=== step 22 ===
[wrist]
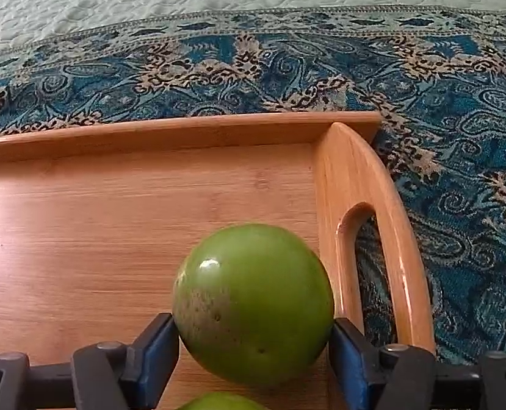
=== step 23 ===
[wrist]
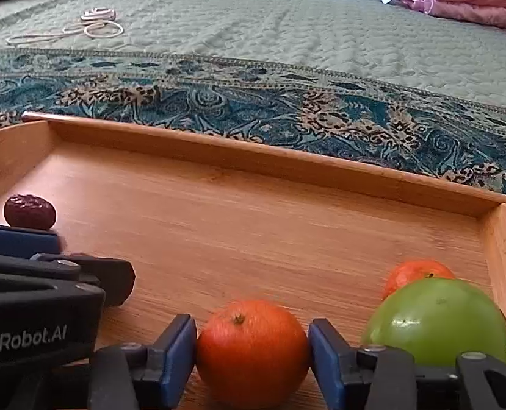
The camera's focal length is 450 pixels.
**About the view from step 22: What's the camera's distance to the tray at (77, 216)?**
~249 millimeters

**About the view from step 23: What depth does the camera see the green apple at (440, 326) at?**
~132 millimeters

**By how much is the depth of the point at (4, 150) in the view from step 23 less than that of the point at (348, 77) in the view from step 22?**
67 millimeters

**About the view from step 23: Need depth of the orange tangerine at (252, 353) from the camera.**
~124 millimeters

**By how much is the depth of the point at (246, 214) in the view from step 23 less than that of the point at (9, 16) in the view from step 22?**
358 millimeters

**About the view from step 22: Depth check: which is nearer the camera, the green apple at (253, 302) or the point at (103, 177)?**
the green apple at (253, 302)

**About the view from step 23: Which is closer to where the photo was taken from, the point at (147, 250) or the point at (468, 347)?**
the point at (468, 347)

